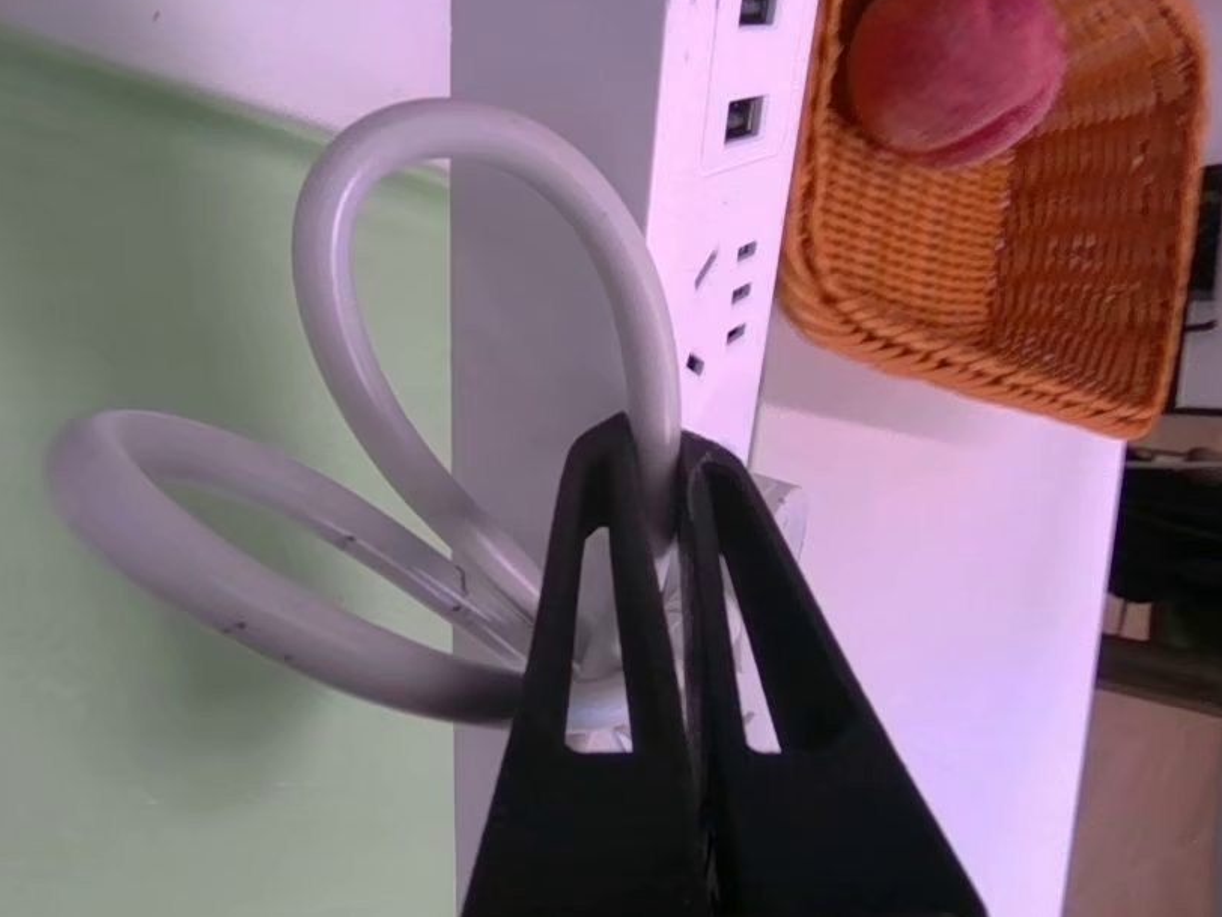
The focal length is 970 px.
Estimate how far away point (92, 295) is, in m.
0.231
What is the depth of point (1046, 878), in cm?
62.7
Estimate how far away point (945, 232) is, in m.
0.467
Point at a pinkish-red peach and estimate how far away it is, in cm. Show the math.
Location: (954, 60)
Edges: (861, 17), (1049, 111)
Apparent size = √((1049 - 861)² + (111 - 17)²) = 210 px
True size ≈ 7.8 cm
Depth = focal length × true size / apparent size = 970 × 7.8 / 210 = 36.0 cm
